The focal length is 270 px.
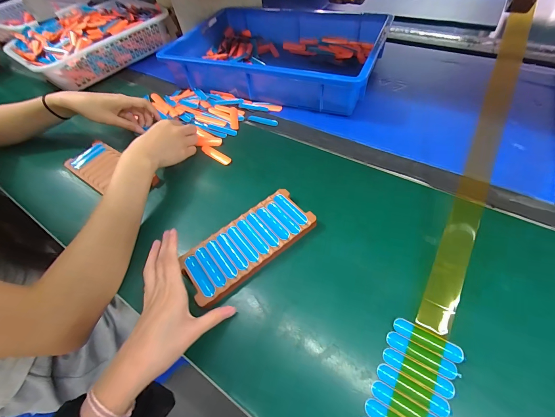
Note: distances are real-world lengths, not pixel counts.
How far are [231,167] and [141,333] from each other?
0.903ft

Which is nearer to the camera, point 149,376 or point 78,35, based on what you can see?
point 149,376

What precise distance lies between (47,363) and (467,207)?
25.55 inches

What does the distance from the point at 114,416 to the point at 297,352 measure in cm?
16.3

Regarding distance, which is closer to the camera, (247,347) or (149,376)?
(149,376)

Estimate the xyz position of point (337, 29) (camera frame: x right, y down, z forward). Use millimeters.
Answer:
(143, -424, 627)

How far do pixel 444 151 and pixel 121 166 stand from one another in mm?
480

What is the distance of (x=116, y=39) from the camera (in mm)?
649

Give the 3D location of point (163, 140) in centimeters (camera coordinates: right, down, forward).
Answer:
(-17.8, -10.6, 41.8)

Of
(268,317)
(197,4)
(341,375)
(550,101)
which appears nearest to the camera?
(341,375)

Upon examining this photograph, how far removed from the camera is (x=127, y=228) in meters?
0.358

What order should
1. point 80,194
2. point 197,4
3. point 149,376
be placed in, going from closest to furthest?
point 149,376
point 80,194
point 197,4

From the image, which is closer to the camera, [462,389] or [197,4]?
[462,389]

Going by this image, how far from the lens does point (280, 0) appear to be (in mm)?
774

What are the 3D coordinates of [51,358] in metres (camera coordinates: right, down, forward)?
(-0.363, 0.240, 0.440)

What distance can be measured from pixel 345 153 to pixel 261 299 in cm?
25.8

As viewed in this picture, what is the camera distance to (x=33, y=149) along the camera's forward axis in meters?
0.520

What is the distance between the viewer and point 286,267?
1.075 ft

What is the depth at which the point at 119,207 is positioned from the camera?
35.1cm

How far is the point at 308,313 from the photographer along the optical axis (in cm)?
30.0

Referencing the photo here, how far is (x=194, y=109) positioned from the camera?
0.540 meters

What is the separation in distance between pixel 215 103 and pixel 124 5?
0.575 metres

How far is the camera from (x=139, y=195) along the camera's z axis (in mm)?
373
